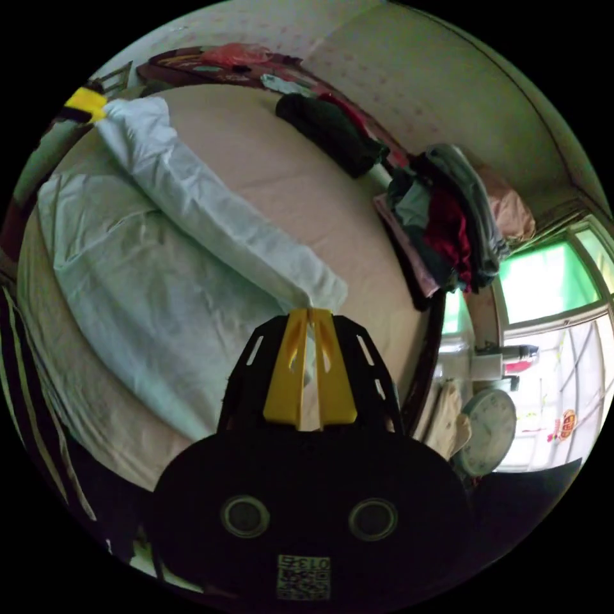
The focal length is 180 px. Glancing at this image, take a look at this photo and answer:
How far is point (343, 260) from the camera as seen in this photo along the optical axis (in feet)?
0.968

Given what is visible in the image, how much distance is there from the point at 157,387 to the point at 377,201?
529 mm

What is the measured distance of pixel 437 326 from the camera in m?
0.395

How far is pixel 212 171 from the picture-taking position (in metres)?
0.192

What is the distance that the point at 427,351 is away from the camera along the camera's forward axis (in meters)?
0.372

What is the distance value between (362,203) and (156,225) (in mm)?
409

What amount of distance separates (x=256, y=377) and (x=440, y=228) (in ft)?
1.249

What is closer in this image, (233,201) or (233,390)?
(233,390)

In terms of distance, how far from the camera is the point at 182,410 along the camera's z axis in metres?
0.141

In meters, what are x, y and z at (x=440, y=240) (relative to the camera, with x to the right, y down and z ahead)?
(0.254, -0.137, 0.272)

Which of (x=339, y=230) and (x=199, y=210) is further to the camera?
(x=339, y=230)

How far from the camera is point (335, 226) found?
0.993 ft

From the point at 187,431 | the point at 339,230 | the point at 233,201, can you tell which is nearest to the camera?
the point at 187,431

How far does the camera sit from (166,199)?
14.4cm

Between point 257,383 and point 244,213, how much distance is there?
0.219m

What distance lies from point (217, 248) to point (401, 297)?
0.371m

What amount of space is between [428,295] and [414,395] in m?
0.237

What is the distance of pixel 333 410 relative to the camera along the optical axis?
0.198ft

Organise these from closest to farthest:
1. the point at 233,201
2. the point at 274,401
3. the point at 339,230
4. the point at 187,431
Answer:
the point at 274,401
the point at 187,431
the point at 233,201
the point at 339,230

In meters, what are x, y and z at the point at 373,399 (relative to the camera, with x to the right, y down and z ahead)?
(0.026, 0.034, 0.063)

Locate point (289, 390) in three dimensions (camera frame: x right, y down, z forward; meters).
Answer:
(-0.008, 0.031, 0.067)

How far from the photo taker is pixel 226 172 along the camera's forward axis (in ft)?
0.675

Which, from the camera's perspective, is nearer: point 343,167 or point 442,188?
point 442,188
